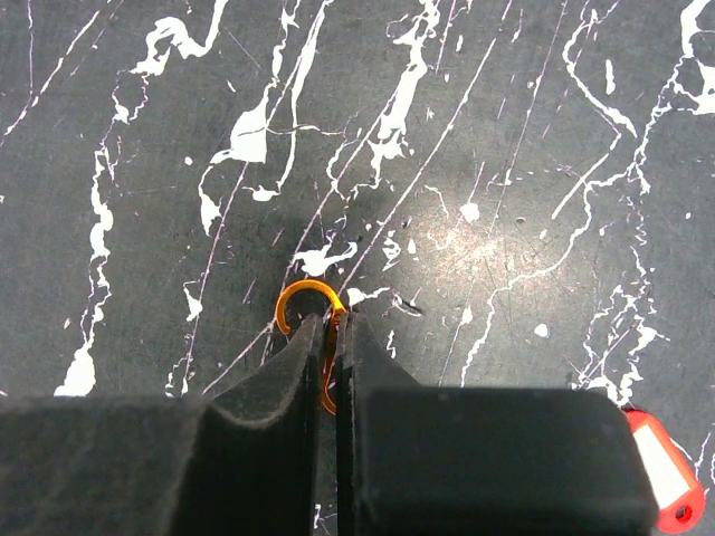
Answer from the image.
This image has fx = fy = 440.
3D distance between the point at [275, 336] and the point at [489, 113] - 0.107 meters
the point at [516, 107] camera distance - 0.149 meters
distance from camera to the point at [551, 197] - 0.151 meters
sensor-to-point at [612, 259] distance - 0.152 meters
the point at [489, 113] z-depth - 0.149 meters
